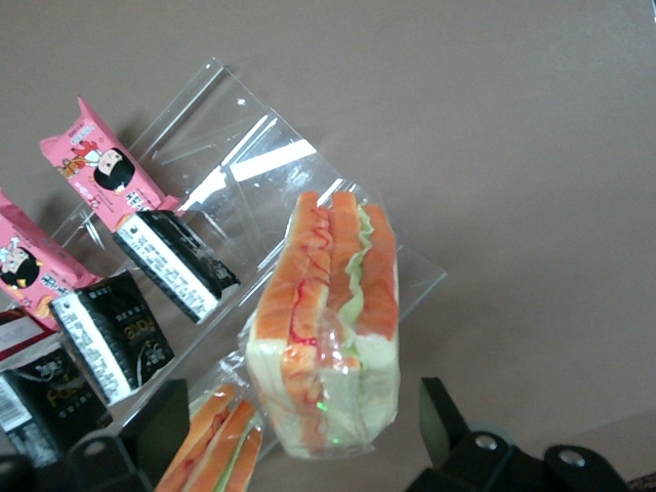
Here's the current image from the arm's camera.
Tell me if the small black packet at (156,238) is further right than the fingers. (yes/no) No
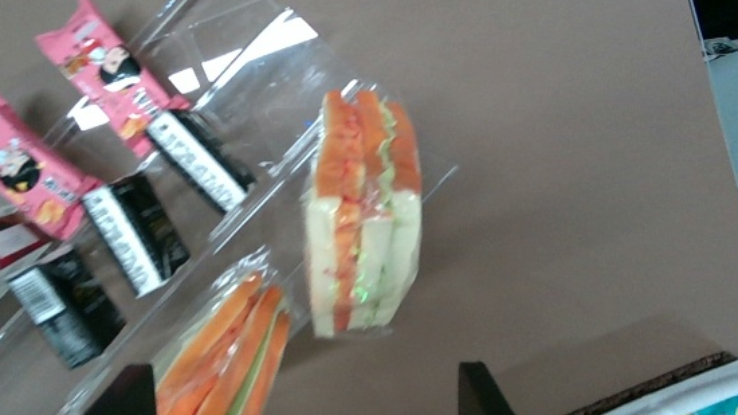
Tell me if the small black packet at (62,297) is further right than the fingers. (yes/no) No
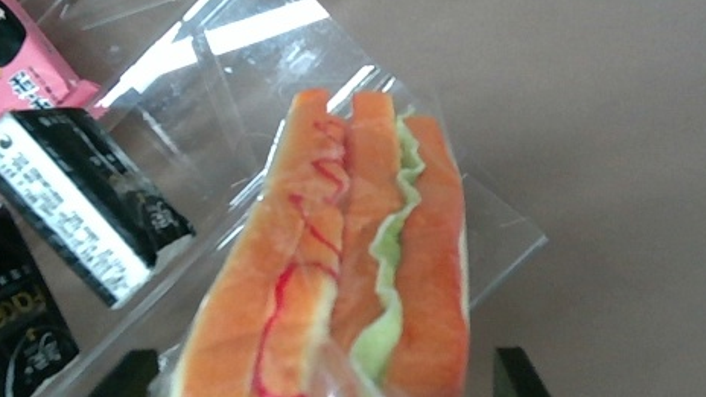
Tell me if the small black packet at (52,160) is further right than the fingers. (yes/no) No
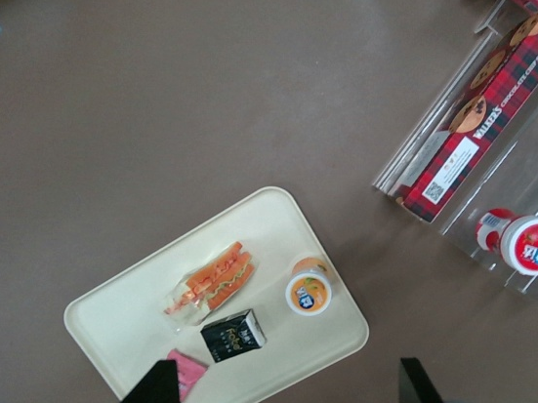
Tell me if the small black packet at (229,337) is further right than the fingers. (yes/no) No
